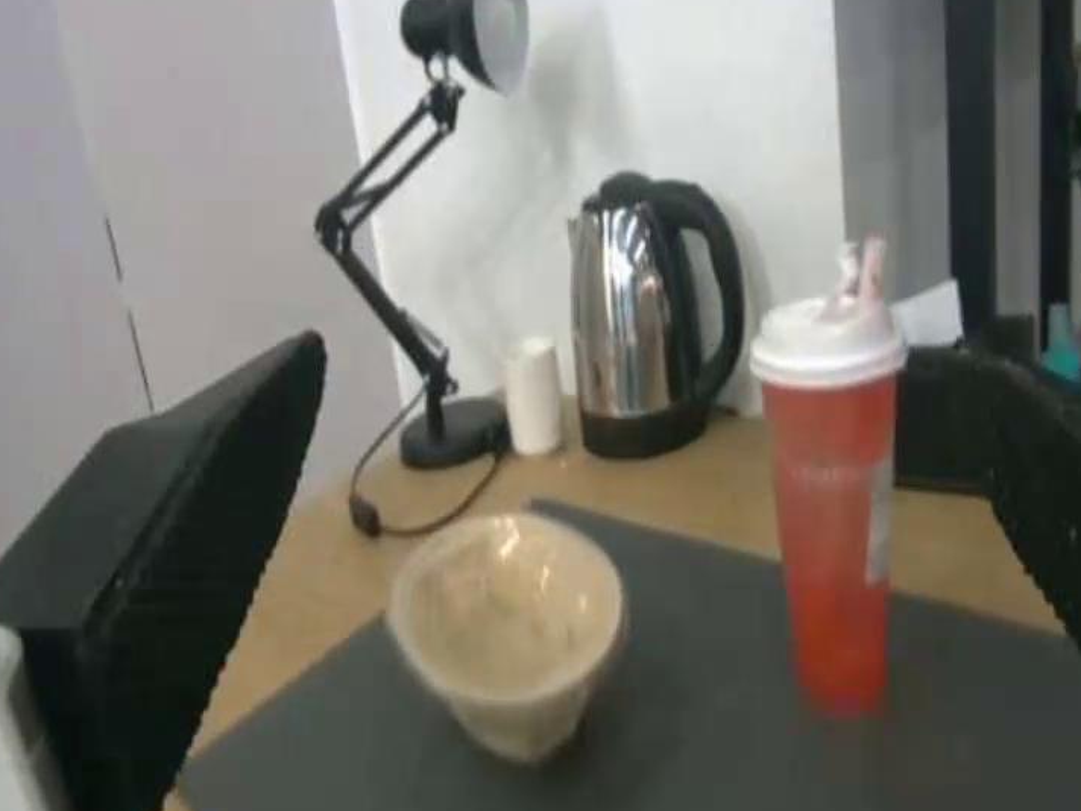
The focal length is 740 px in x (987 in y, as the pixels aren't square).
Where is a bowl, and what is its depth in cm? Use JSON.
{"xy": [510, 634], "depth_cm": 56.2}
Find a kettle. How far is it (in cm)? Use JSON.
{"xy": [642, 313], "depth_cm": 81.4}
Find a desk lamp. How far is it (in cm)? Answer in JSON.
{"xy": [436, 18], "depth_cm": 78.5}
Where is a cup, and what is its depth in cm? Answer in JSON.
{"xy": [829, 495], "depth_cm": 42.4}
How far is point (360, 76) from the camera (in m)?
1.21
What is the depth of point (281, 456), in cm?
10.3
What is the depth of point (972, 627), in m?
0.51
